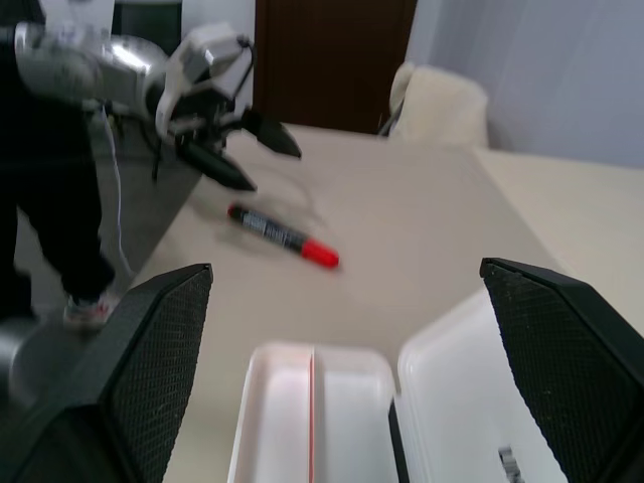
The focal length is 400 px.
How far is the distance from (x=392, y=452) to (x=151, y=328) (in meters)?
0.199

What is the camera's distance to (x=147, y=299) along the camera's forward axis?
7.2 cm

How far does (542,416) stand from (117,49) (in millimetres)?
385

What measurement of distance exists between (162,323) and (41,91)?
39.0cm

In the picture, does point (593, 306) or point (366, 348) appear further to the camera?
point (366, 348)

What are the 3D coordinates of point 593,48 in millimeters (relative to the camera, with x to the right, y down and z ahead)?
(593, -406, 828)

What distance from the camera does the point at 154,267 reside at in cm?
33.0

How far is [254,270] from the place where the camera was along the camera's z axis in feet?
1.131

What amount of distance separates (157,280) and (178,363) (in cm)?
1.7

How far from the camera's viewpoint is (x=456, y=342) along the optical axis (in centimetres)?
24.3

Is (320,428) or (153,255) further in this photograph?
(153,255)

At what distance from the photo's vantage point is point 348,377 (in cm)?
25.9

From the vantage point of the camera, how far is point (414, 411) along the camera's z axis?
23.7 centimetres

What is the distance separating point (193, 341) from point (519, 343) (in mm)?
72

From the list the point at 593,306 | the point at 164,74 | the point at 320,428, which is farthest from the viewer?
the point at 164,74

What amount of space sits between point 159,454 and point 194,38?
0.289 metres

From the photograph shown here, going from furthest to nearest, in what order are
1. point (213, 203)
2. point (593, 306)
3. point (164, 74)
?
point (213, 203) > point (164, 74) > point (593, 306)

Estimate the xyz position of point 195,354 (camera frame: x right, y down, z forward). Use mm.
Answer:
(-27, 26, 89)

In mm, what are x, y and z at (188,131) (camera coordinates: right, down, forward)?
(-107, -92, 334)

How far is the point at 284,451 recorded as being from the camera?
21.6cm

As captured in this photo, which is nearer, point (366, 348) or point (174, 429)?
point (174, 429)

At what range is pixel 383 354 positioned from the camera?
278 millimetres

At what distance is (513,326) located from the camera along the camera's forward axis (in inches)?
3.46
